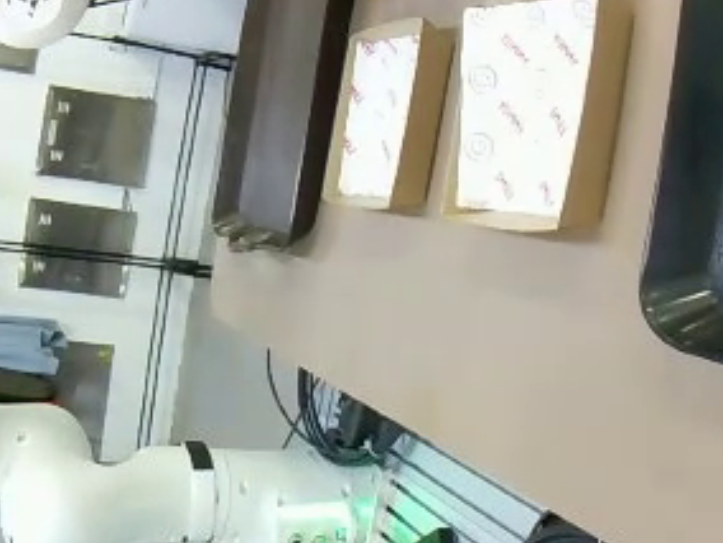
**Question:** Distance of pixel x=90, y=398 from the lens?
**Answer:** About 4.135 metres from the camera.

**Question:** Compute the depth of pixel x=169, y=151 in camera coordinates.
**Answer:** It's 4.182 metres away.

**Question:** Camera-to-pixel x=273, y=52 range?
**Answer:** Around 1.026 metres.

